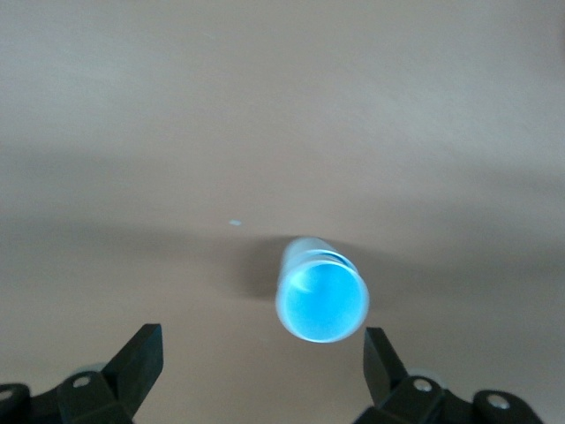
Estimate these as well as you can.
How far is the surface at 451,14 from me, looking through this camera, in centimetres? 36.1 cm
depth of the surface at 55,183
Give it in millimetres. 375 mm
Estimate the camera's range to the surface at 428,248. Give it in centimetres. 42.1 cm
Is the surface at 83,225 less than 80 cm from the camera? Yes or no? yes
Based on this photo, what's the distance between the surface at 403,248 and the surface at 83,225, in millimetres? 378 mm
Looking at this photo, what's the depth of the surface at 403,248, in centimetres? 41.9 cm
